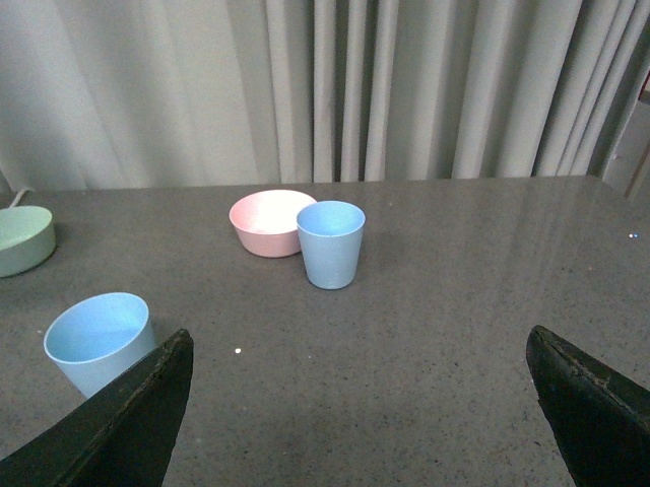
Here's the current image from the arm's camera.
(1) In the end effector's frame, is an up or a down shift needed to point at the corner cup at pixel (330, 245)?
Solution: down
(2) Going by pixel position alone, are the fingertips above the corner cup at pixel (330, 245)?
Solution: no
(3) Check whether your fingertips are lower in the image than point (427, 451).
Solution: no
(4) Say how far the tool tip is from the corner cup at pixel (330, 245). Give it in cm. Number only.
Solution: 32.8
